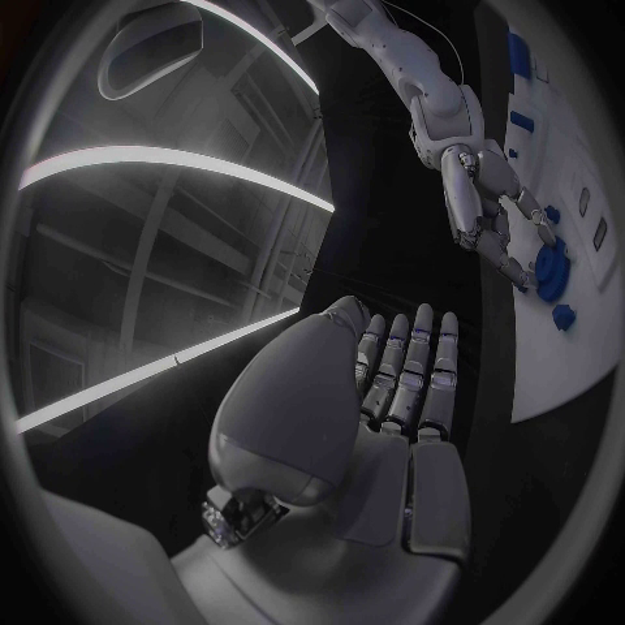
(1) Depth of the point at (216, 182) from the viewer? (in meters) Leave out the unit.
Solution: 1.893
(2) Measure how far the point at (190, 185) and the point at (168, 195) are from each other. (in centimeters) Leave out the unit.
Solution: 36.7
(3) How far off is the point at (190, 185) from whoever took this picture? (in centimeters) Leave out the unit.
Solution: 163.2
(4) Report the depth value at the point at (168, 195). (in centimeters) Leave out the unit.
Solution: 135.7
